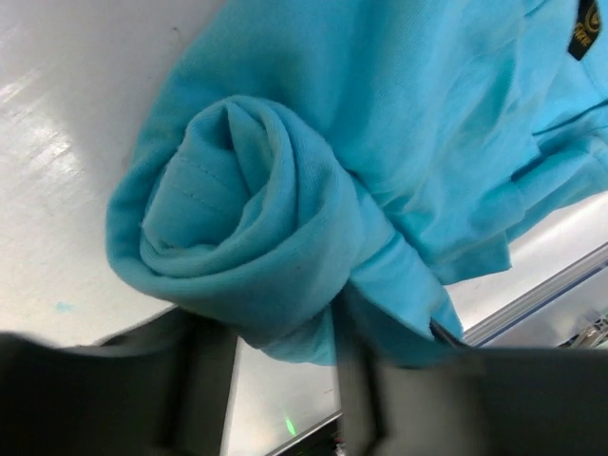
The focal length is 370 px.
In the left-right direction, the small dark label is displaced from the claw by 0.111 m right.
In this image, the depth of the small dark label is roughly 0.138 m.
